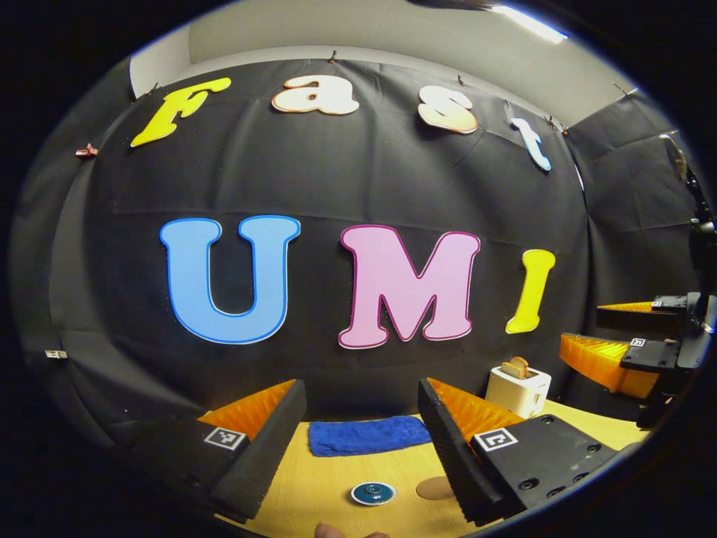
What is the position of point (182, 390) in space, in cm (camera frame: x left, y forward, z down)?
(48.9, 44.5, 38.0)

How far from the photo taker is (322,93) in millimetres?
506

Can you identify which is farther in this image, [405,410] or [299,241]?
[405,410]

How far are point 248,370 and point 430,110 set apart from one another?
93.5 centimetres

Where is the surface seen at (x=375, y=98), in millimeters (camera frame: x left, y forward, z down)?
(-51, 532, -571)

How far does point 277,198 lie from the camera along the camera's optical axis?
46.4 cm

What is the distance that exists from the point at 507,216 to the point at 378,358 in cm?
53.9

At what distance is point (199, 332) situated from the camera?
0.419 meters

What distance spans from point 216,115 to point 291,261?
21.15 inches

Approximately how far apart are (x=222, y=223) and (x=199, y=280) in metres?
0.144

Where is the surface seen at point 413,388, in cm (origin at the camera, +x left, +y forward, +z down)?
(-14.7, 55.0, 35.8)

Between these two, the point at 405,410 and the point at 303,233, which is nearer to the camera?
the point at 303,233

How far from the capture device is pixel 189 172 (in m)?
0.424

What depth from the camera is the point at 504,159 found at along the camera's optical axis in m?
0.564

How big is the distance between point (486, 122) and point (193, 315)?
3.442 feet

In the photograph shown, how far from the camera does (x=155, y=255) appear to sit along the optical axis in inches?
15.66

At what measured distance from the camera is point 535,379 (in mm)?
455

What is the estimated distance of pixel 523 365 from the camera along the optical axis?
0.507 meters

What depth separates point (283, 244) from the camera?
0.455 m

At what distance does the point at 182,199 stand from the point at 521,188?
35.80 inches
